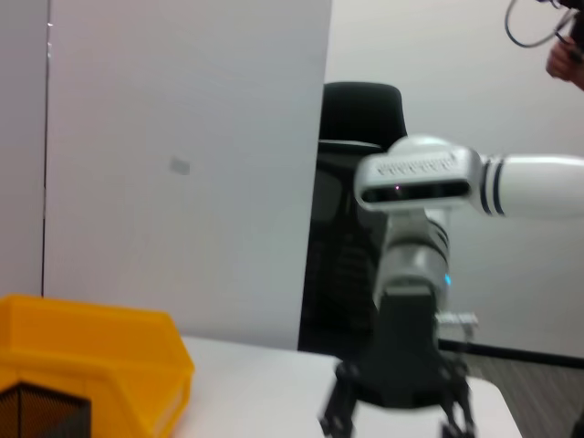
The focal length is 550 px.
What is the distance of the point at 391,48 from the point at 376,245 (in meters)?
0.943

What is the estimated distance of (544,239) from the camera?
2.535m

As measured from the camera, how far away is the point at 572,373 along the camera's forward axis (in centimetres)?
269.6

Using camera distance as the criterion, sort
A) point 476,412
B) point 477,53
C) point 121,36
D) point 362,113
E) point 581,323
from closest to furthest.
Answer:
point 476,412, point 121,36, point 362,113, point 477,53, point 581,323

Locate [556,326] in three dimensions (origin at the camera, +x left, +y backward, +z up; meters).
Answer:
(-1.262, -2.622, -0.492)

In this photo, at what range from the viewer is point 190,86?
805 millimetres

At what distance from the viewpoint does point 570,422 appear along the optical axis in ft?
7.234

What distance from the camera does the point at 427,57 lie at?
2230mm

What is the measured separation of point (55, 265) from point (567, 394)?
2.354 metres

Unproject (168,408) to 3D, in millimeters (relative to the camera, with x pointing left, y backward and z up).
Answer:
(112, -534, -179)

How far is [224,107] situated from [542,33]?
1.867 metres

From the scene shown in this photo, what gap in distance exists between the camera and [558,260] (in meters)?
2.554

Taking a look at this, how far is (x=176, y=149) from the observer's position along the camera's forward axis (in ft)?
2.701

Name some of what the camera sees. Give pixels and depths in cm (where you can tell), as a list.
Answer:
- black office chair (360, 119): 170.7 cm
- black mesh pen holder (41, 411)
- yellow trash can (92, 364): 46.4 cm

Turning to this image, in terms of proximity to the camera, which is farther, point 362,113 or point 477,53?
point 477,53

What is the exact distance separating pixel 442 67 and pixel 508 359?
1.486m

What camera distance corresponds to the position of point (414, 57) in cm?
223.0

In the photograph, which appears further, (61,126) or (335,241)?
(335,241)
